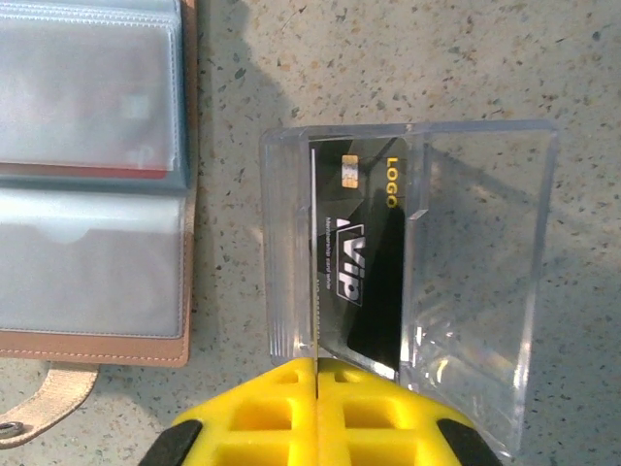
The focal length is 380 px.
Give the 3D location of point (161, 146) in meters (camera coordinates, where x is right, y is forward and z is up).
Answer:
(-0.057, 0.143, 0.034)

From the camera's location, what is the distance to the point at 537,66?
153mm

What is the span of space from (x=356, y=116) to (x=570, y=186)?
0.098 m

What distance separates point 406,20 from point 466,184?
71 mm

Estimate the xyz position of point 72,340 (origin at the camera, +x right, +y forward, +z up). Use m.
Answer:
(-0.101, 0.159, -0.044)

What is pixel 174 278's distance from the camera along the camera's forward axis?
6.17 inches

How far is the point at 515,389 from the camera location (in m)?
0.184

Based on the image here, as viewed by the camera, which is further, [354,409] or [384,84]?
[384,84]

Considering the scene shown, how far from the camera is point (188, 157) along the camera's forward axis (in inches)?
6.19

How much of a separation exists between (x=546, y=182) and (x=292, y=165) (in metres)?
0.110

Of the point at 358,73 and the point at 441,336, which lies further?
the point at 441,336

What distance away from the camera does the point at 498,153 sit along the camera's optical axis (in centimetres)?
16.0

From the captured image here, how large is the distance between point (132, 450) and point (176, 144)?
156 mm

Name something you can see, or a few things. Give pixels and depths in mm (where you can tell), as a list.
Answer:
- black card (364, 262)
- red card (97, 172): 145 mm
- clear box (485, 282)

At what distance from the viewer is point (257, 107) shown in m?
0.154

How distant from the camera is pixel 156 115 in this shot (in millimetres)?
141

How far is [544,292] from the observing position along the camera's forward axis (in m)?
0.175

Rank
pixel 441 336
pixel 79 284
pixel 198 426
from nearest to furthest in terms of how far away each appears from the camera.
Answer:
pixel 198 426, pixel 79 284, pixel 441 336
